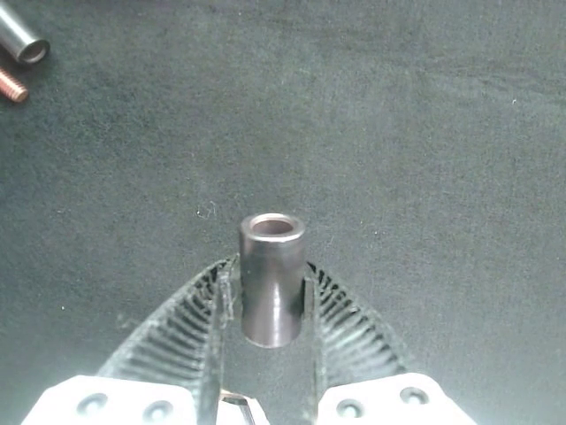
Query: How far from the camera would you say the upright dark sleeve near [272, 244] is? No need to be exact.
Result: about 0.11 m
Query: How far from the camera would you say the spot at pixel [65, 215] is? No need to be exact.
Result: about 0.22 m
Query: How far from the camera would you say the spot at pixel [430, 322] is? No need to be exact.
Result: about 0.24 m
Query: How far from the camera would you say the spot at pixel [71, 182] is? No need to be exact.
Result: about 0.22 m
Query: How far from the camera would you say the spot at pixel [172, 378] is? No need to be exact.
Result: about 0.08 m
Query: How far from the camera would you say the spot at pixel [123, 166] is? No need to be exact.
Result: about 0.22 m
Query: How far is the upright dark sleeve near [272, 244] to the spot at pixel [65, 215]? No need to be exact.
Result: about 0.16 m
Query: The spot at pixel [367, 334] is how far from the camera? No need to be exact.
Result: about 0.09 m
